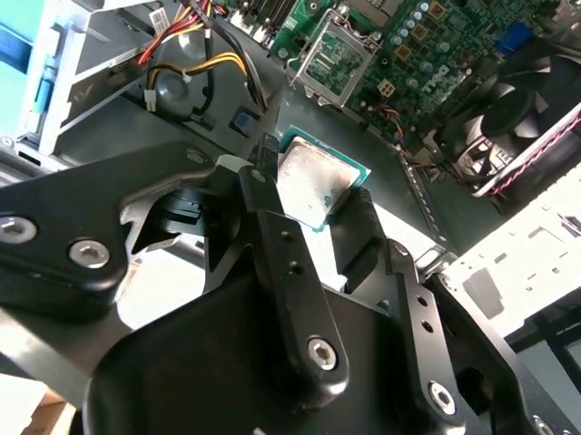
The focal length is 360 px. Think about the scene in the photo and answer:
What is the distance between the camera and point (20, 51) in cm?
17.6

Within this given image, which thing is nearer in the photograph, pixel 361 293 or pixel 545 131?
pixel 361 293

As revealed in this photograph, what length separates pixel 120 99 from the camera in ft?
1.057

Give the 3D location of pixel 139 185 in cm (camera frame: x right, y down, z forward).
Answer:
(-3.6, -0.7, 8.7)

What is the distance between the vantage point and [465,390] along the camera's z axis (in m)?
0.098

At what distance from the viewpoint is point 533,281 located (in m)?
0.465

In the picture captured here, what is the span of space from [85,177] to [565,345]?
1724 millimetres

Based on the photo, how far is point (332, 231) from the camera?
15.2 cm

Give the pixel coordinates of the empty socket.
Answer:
(331, 59)

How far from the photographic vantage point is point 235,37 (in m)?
0.295

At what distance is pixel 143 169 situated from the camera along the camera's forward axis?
93mm

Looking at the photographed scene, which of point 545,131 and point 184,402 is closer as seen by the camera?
point 184,402

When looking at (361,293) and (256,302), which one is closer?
(256,302)

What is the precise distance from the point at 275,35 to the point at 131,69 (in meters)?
0.119

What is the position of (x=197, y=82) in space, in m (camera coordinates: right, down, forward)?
(-0.086, -0.125, 0.334)

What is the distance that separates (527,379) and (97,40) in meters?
0.299

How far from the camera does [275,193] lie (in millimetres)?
109

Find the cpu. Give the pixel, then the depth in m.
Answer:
(309,171), 0.145 m

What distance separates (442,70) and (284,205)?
23.6cm
